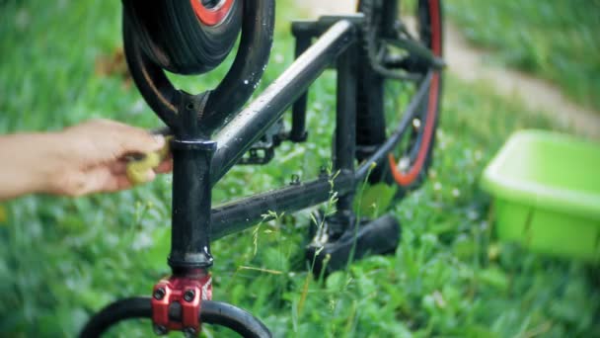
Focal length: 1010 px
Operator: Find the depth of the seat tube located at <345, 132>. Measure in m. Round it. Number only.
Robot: 1.31
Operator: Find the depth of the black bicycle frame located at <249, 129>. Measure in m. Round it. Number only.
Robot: 1.10
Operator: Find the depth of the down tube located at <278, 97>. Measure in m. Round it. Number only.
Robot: 1.14
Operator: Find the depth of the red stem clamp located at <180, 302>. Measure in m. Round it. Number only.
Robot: 0.99
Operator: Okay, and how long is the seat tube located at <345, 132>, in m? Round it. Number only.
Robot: 0.24
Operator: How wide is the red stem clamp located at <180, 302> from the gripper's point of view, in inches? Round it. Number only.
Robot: 2
